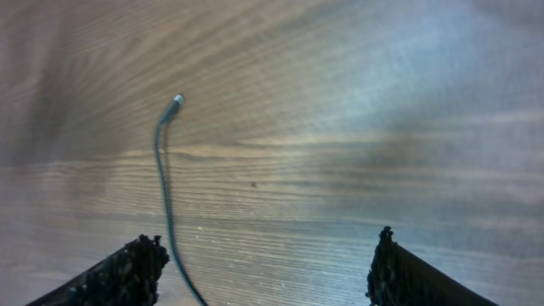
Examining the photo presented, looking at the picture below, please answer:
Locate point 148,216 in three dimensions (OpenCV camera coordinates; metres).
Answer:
(-0.137, 0.073, 0.310)

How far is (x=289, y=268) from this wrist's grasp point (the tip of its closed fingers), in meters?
0.163

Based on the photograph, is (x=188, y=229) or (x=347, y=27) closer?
(x=347, y=27)

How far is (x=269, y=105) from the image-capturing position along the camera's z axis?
9.17 inches

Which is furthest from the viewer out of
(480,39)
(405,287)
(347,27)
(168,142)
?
(168,142)

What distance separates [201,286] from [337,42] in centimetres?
26.7

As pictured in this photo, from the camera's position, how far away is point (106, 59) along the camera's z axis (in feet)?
1.019

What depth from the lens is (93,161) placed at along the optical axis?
0.342 m

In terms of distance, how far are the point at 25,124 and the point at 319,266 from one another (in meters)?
0.454

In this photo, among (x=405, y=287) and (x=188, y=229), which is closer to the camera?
(x=405, y=287)

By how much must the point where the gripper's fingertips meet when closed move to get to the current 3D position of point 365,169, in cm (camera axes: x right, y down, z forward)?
(7.2, -2.1, 11.2)

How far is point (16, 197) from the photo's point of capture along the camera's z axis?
17.08 inches

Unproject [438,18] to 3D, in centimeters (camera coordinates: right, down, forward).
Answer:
(10.9, -8.6, 17.6)

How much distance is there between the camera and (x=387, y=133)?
0.646 ft

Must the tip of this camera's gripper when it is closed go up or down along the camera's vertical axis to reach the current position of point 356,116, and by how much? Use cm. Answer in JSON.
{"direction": "up", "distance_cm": 6.1}

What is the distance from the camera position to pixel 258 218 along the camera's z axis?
9.84 inches

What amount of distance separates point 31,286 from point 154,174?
1.172 feet

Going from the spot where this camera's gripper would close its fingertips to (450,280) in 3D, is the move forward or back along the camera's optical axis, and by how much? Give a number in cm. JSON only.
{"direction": "back", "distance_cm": 3.0}

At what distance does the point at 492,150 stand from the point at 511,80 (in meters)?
0.043

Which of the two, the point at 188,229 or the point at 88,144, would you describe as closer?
the point at 188,229

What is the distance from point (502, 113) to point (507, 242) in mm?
82

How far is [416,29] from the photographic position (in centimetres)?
18.2

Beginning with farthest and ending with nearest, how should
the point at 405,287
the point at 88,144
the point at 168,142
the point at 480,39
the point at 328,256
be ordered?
the point at 88,144, the point at 168,142, the point at 328,256, the point at 480,39, the point at 405,287

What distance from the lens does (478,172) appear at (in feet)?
0.579

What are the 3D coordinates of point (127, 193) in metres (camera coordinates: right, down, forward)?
(-0.167, 0.049, 0.321)

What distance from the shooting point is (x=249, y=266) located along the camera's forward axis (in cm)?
26.0

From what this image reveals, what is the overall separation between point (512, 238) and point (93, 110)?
1.354ft
